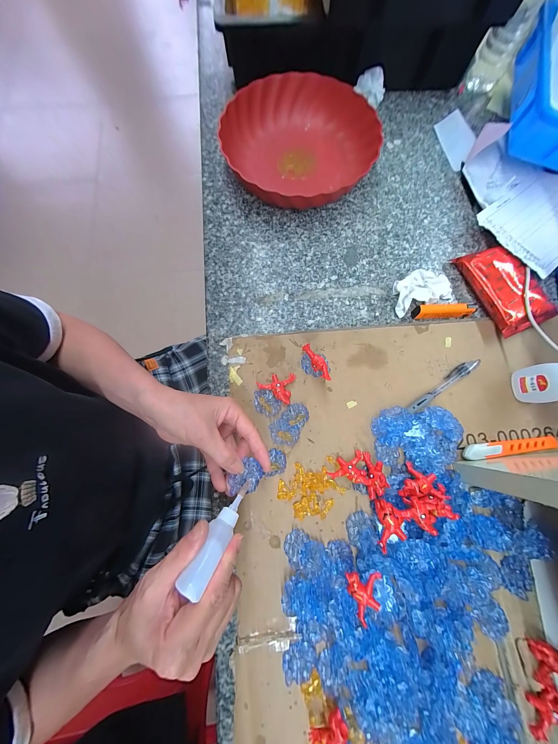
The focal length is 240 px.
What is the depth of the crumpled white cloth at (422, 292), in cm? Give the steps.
Edge pixels: (394, 309), (452, 290)
Actual size ~ 8.7 cm
Apparent size = sqrt((452 - 394)**2 + (309 - 290)**2) = 61 px
Depth = focal length * actual size / apparent size = 240 * 8.7 / 61 = 34.2 cm
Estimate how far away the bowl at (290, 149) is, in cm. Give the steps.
Edge pixels: (218, 140), (382, 140)
Actual size ~ 27.0 cm
Apparent size = 382 - 218 = 164 px
Depth = focal length * actual size / apparent size = 240 * 27.0 / 164 = 39.5 cm
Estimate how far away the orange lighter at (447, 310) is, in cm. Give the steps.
Edge pixels: (410, 312), (476, 310)
Actual size ~ 9.3 cm
Apparent size = sqrt((476 - 410)**2 + (312 - 310)**2) = 66 px
Depth = focal length * actual size / apparent size = 240 * 9.3 / 66 = 33.8 cm
